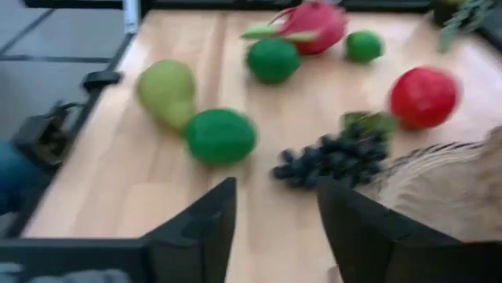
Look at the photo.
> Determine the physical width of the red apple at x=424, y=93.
~7.6 centimetres
